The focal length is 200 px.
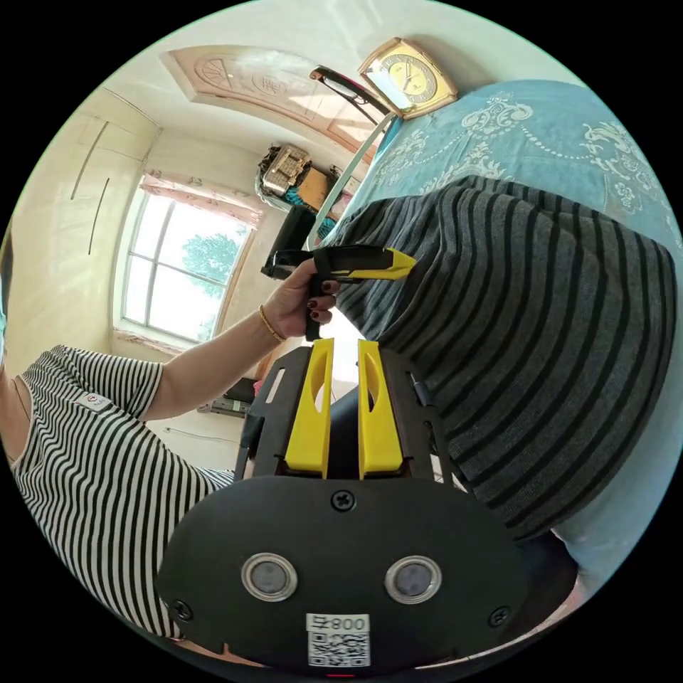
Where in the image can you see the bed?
[555, 121]

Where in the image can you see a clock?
[409, 75]

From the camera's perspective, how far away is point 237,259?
8.985ft

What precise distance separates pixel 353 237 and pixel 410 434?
530 millimetres

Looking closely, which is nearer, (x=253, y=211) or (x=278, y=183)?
(x=278, y=183)

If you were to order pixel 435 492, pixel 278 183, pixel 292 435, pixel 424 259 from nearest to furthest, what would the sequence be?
1. pixel 435 492
2. pixel 292 435
3. pixel 424 259
4. pixel 278 183

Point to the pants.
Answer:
[541, 320]

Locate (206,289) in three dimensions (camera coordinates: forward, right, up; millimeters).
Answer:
(2967, -2432, 1004)

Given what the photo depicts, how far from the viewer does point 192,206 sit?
2.01 metres

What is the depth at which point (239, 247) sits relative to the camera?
2.73 metres

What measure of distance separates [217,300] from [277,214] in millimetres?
1811

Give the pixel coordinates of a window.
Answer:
(185, 270)

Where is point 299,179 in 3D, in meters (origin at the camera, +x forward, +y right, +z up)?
(1.837, -0.529, 1.972)

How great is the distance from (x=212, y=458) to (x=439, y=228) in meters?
3.92

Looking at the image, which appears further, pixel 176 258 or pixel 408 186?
pixel 176 258

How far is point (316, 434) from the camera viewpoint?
0.07m

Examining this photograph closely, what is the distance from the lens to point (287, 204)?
82.28 inches

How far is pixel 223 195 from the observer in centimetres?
209.6

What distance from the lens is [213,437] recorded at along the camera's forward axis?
2.95m

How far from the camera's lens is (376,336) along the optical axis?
34.6 cm

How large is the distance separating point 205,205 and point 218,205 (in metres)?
0.19
